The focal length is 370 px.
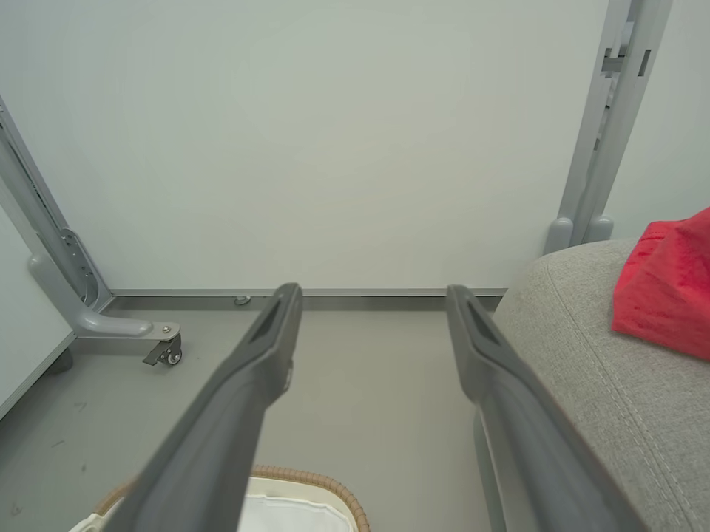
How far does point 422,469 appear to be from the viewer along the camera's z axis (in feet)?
1.725

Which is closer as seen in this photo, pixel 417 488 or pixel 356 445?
pixel 417 488

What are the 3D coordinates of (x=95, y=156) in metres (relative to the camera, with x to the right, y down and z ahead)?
(-0.470, -0.199, 0.648)

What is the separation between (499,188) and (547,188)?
81 mm

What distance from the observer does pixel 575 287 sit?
335 millimetres

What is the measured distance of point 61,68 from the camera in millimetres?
564

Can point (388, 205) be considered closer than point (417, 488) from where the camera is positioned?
No

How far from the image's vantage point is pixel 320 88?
1.822 ft

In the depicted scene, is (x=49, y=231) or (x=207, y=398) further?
(x=49, y=231)

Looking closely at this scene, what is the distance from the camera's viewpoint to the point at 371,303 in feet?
2.793

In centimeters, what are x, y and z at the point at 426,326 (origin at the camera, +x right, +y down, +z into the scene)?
(15.2, 13.0, 76.9)

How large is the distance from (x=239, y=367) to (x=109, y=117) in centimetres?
71.1

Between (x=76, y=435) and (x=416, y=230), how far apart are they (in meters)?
0.706

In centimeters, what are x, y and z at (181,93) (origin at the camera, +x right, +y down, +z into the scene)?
(-27.8, -27.7, 57.5)

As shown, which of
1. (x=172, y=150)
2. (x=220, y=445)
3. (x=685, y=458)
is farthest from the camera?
(x=172, y=150)

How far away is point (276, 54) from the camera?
0.533m

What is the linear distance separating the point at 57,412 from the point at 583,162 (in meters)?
1.038

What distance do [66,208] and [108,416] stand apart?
0.416 meters

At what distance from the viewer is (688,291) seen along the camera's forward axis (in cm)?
22.8

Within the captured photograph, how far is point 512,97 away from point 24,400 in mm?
1043

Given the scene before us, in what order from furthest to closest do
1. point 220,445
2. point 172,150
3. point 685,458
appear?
1. point 172,150
2. point 685,458
3. point 220,445

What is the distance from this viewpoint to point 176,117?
0.597 meters

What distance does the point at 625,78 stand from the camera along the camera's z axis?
1.678 feet
